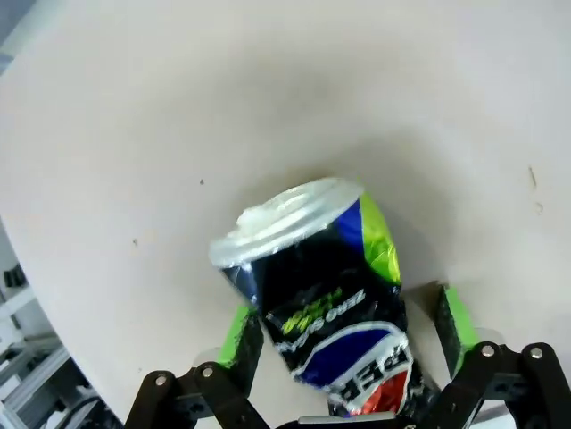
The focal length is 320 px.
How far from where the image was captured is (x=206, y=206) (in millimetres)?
145

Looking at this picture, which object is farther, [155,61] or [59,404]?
[59,404]

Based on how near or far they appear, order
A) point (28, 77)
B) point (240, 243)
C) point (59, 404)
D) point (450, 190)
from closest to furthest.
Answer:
point (240, 243) < point (450, 190) < point (28, 77) < point (59, 404)

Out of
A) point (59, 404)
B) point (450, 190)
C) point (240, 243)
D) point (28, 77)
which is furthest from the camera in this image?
point (59, 404)

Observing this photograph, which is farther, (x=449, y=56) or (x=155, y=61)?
(x=155, y=61)

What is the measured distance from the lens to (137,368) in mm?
192

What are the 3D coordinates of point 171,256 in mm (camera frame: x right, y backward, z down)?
(-58, -157, 19)

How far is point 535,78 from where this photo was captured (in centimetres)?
10.0

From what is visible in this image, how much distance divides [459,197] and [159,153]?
0.135 m

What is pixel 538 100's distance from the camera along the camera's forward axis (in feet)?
0.337

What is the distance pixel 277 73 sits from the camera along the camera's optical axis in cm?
12.2

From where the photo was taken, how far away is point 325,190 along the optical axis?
0.096 meters

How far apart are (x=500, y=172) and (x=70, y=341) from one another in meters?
0.300

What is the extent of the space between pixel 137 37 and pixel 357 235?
0.438 feet

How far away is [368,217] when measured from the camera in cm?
9.4

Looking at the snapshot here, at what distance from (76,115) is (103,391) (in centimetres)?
21.6

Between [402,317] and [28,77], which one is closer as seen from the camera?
[402,317]

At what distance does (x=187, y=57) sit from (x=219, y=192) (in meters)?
0.063

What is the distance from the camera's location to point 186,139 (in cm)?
13.7

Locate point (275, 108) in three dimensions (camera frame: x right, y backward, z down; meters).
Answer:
(-0.004, -0.127, -0.045)

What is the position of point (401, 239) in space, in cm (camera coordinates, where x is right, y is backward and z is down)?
(5.0, -13.3, 0.9)

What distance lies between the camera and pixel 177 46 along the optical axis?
0.410 ft

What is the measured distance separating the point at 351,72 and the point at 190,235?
0.103 m
